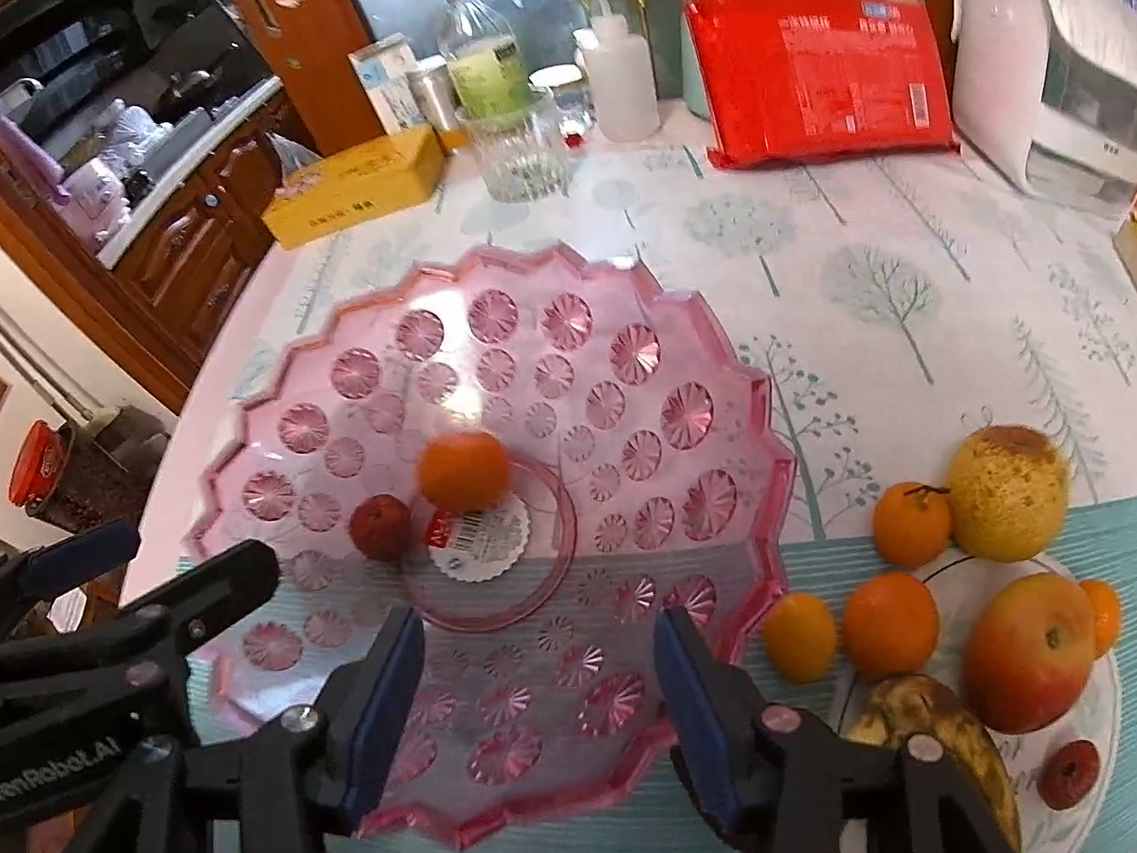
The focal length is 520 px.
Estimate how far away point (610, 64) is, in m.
0.35
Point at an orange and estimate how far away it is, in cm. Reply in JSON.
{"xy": [892, 619], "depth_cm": 16.4}
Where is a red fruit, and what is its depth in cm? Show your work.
Location: (382, 524)
Edge pixels: (379, 494), (379, 560)
Size in the image = 560 - 494 = 66 px
Physical size: about 3.3 cm
Distance = focal length * physical size / size in the image = 520 * 3.3 / 66 = 26.0 cm
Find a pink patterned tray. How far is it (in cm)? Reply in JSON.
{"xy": [651, 477], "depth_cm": 22.8}
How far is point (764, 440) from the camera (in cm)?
17.6
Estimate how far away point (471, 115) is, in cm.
42.1
